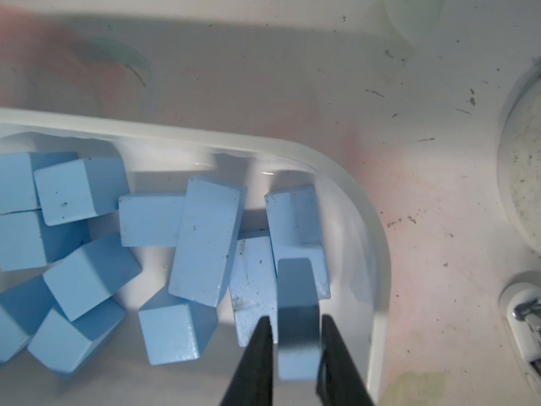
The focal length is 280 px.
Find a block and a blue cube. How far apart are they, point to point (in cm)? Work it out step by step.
Block: pixel (213, 207), depth ≈ 14.4 cm
Blue cube: pixel (178, 321), depth ≈ 15.1 cm
Offset across the image ≈ 6.3 cm
Depth offset = 15.1 − 14.4 = 0.7 cm
Distance = √(offset across the image² + depth offset²) = √(6.3² + 0.7²) = 6.3 cm
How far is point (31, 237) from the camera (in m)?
0.153
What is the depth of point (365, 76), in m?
0.165
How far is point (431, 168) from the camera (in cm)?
16.5
